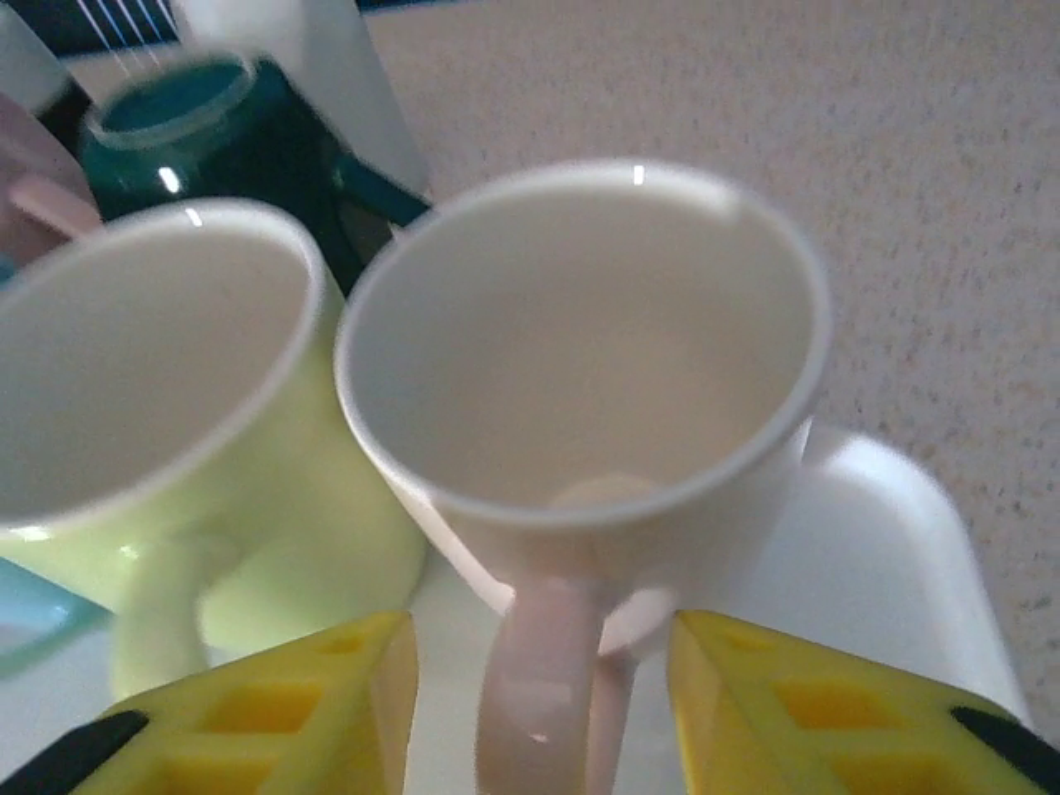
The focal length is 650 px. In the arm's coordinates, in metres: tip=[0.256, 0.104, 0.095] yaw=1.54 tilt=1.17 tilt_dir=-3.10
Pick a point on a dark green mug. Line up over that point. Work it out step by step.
Dark green mug: pixel (216, 125)
Spot straight below the gripper: (542, 644)
Gap right in the image ≈ -0.077 m
Gap up in the image ≈ 0.125 m
Image right, in the arm's axes = (cos(yaw), sin(yaw)) = (cos(1.54), sin(1.54)) = (0.031, 1.000)
Image up, in the arm's axes = (-sin(yaw), cos(yaw)) = (-1.000, 0.031)
Move = gap right × image right + gap up × image up = -0.077 × (0.031, 1.000) + 0.125 × (-1.000, 0.031) = (-0.127, -0.073) m
Target = tip + move = (0.256, 0.104) + (-0.127, -0.073) = (0.129, 0.031) m
Length of the move = √((-0.127)² + (-0.073)²) = 0.146 m
Lined up before moving (within 0.02 m)? 0.146 ≥ 0.02, so no
